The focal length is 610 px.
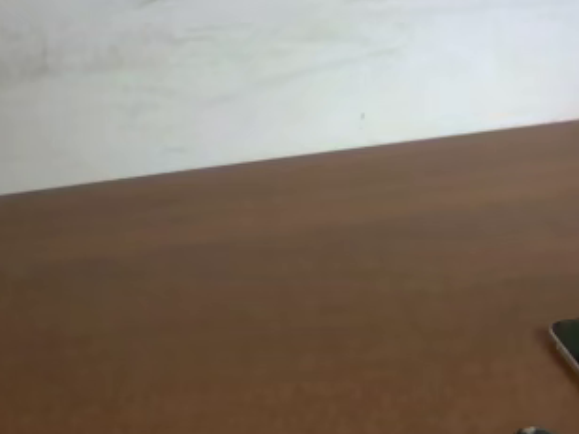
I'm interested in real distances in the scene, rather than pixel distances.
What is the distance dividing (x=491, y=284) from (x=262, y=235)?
0.18 metres

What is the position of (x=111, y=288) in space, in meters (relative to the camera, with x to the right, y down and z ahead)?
(-0.136, 0.054, 0.453)

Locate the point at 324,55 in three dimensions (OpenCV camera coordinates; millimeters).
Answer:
(32, -155, 598)

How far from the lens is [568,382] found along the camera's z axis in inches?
13.32

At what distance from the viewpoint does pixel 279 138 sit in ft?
2.07

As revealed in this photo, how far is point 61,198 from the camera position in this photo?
1.989ft

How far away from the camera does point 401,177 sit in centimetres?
57.7

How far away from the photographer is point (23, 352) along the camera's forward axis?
0.39 m

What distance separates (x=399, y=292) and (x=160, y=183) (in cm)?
29.6

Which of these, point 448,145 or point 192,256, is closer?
point 192,256

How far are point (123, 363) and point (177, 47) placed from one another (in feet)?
1.06

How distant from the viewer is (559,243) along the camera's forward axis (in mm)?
460

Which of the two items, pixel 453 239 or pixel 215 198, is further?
pixel 215 198

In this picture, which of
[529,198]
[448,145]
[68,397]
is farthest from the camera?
[448,145]

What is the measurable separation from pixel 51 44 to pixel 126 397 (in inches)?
14.36

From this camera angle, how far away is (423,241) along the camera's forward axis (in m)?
0.48

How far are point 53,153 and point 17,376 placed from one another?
11.71 inches

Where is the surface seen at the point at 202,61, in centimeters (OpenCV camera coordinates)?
(-8.5, -14.9, 58.6)

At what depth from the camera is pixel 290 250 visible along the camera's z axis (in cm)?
48.2

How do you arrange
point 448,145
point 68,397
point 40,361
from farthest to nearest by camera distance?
1. point 448,145
2. point 40,361
3. point 68,397

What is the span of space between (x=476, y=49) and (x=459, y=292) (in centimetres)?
29.6

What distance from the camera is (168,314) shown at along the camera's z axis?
419 mm

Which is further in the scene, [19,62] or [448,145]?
[448,145]
